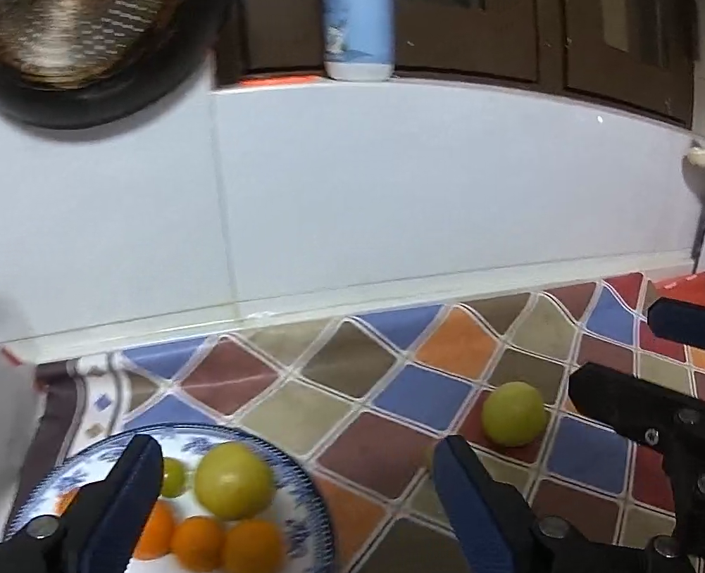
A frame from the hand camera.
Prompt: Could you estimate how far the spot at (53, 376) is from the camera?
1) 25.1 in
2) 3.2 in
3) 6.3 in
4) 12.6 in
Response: 4) 12.6 in

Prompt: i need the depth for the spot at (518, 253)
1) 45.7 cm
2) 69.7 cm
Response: 1) 45.7 cm

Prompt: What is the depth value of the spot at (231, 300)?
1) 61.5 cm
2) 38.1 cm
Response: 2) 38.1 cm

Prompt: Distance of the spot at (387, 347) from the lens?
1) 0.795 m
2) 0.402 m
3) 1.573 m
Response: 2) 0.402 m

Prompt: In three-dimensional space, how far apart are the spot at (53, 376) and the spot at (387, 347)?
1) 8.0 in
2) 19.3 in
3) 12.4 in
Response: 3) 12.4 in

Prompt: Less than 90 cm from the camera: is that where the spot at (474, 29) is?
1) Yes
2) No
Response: 1) Yes

